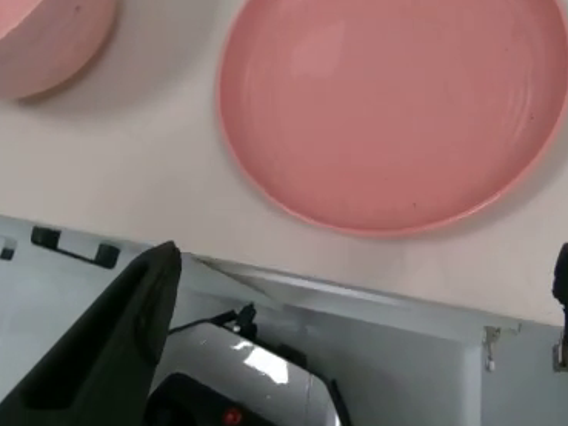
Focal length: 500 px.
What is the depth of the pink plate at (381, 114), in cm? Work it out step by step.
Actual size ≈ 16.5 cm
Edge pixels: (220, 114), (562, 114)
Size in pixels = 562 − 220 = 342 px
Depth = focal length × actual size ÷ size in pixels = 500 × 16.5 ÷ 342 = 24.1 cm
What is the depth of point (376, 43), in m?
0.263
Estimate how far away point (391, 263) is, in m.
0.242
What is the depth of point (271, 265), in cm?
25.4
